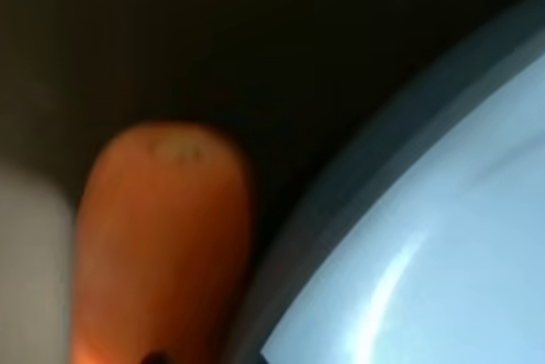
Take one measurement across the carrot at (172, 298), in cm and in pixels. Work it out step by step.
Actual size ~ 3.0 cm
Edge pixels: (73, 277), (229, 311)
Apparent size = sqrt((229 - 73)**2 + (311 - 277)**2) = 160 px
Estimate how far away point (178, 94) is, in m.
0.105
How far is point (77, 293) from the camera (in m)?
0.109
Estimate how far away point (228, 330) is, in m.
0.101
